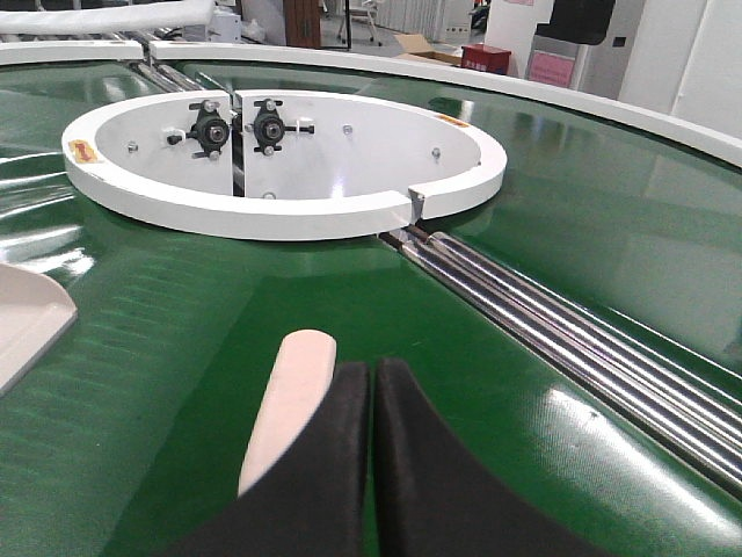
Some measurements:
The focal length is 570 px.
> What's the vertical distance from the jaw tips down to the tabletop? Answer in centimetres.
about 20.5 centimeters
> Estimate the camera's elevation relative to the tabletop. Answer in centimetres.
about 28.7 centimeters
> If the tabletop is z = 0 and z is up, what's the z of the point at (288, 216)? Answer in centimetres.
about 3.6 centimeters
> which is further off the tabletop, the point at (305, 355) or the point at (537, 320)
the point at (305, 355)
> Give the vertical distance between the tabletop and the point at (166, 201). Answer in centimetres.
about 3.7 centimeters
